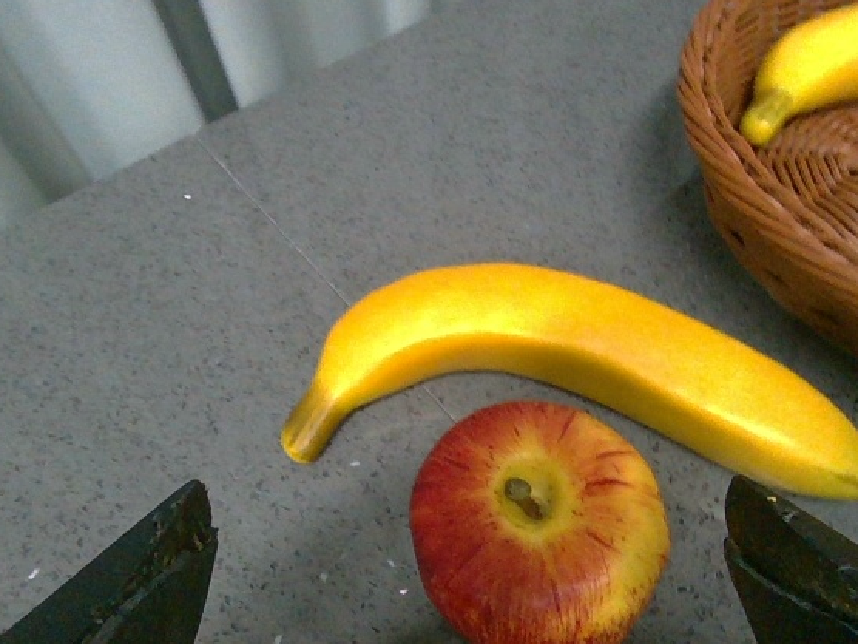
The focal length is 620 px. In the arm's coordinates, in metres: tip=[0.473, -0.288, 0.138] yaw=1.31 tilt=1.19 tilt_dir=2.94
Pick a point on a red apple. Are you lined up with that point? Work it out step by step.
Red apple: at (539, 532)
Spot straight below the gripper: (461, 592)
Error right in the image ≈ 0.019 m
Error up in the image ≈ 0.013 m
Image right, in the arm's axes = (cos(yaw), sin(yaw)) = (cos(1.31), sin(1.31)) = (0.258, 0.966)
Image up, in the arm's axes = (-sin(yaw), cos(yaw)) = (-0.966, 0.258)
Move = error right × image right + error up × image up = 0.019 × (0.258, 0.966) + 0.013 × (-0.966, 0.258) = (-0.008, 0.022) m
Goal = tip + move = (0.473, -0.288) + (-0.008, 0.022) = (0.465, -0.266) m
Length of the move = √((-0.008)² + 0.022²) = 0.023 m
Lined up (within 0.02 m)? 0.023 ≥ 0.02, so no
